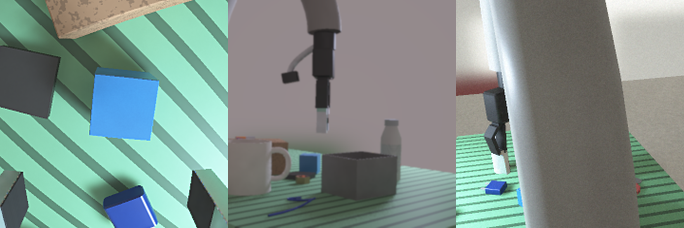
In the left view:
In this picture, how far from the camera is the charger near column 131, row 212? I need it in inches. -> approx. 8.6 in
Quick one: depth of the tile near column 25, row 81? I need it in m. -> approx. 0.191 m
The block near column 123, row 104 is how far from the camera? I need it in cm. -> approx. 16.5 cm
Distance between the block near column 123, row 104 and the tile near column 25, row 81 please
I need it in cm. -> approx. 8.2 cm
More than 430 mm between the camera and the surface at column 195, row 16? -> no
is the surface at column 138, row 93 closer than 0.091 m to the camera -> no
